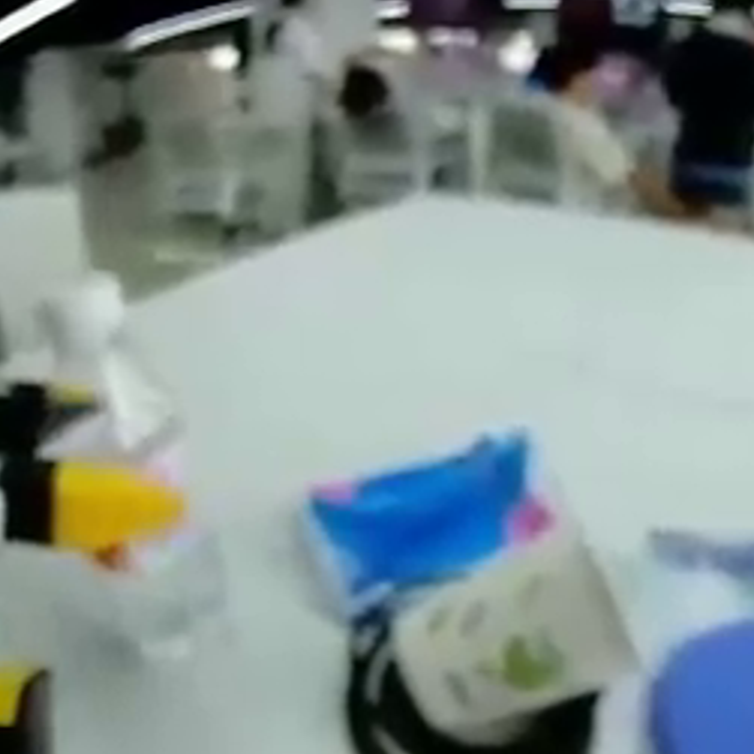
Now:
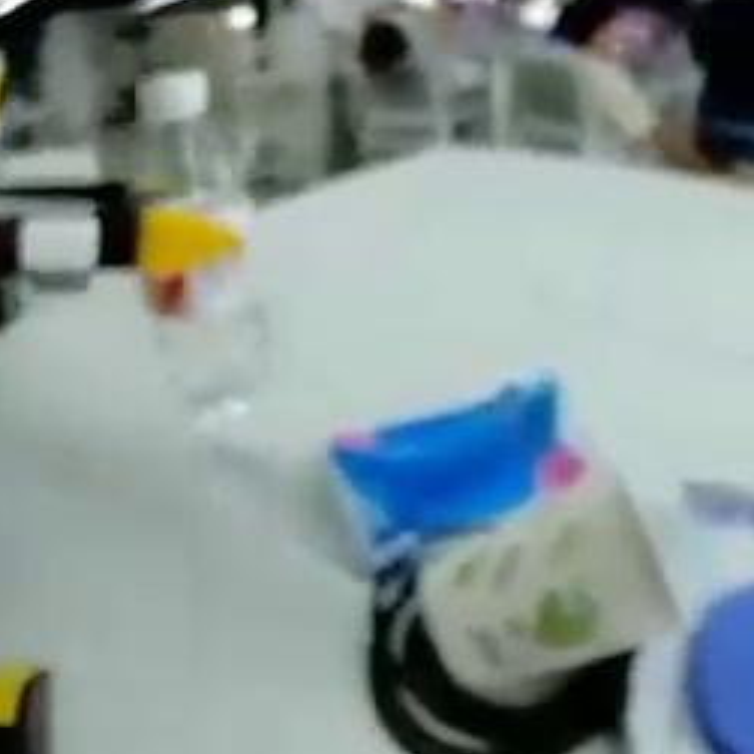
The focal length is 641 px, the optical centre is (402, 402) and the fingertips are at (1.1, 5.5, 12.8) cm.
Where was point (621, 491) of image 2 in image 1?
[582, 545]
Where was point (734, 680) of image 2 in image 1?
[697, 718]
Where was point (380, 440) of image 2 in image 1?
[357, 491]
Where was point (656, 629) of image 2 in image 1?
[618, 672]
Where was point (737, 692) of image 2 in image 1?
[700, 729]
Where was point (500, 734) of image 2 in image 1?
out of view
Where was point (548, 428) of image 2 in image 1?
[518, 481]
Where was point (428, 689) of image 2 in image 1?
[403, 730]
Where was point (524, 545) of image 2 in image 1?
[489, 597]
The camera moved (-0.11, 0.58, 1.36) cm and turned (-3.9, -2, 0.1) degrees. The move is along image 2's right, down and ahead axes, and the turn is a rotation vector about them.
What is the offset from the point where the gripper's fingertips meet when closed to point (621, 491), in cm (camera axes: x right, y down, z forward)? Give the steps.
Match in image 1: (582, 545)
Lens distortion: too large to triangulate
Depth ≈ 19.3 cm
Right of the camera ≈ 6.9 cm
Down from the camera ≈ 2.8 cm
Offset = (right, down, depth) - fingertips = (6.9, 2.8, 19.3) - (1.1, 5.5, 12.8) = (5.8, -2.7, 6.5) cm
Is that point where the fingertips would close? no
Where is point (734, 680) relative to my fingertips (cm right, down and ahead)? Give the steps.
Match in image 1: (697, 718)
Lens distortion: too large to triangulate
Depth ≈ 20.4 cm
Right of the camera ≈ 12.7 cm
Down from the camera ≈ 10.6 cm
Offset = (right, down, depth) - fingertips = (12.7, 10.6, 20.4) - (1.1, 5.5, 12.8) = (11.6, 5.1, 7.6) cm
Is that point where the fingertips would close? no
